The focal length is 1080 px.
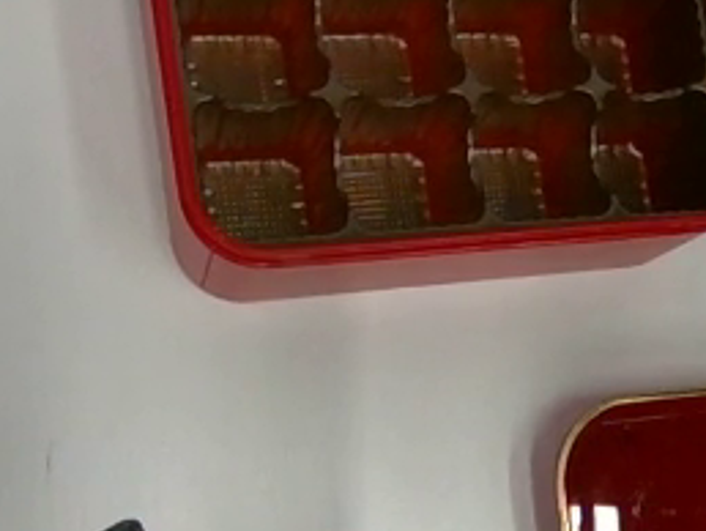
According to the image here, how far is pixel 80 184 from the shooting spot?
0.361 meters

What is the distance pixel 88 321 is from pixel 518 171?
0.152 m

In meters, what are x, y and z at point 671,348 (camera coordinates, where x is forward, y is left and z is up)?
(0.389, -0.118, -0.030)

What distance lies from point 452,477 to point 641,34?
0.172m

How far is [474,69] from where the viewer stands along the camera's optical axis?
1.271 ft

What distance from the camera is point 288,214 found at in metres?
0.367

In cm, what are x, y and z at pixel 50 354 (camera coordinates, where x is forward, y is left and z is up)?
(34.7, 9.3, -2.8)

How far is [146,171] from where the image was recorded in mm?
366

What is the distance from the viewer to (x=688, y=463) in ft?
1.239

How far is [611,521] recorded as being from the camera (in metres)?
0.367

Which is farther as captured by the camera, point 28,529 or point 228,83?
point 228,83

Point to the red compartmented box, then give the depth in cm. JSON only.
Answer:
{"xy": [420, 23], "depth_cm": 37.5}

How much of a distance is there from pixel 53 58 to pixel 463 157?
0.134m

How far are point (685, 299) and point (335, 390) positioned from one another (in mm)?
138

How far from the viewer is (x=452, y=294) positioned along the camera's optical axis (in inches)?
14.87

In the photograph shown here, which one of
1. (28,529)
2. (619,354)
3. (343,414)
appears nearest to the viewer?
(28,529)

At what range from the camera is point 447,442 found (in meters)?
0.365

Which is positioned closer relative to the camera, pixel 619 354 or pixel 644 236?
pixel 644 236
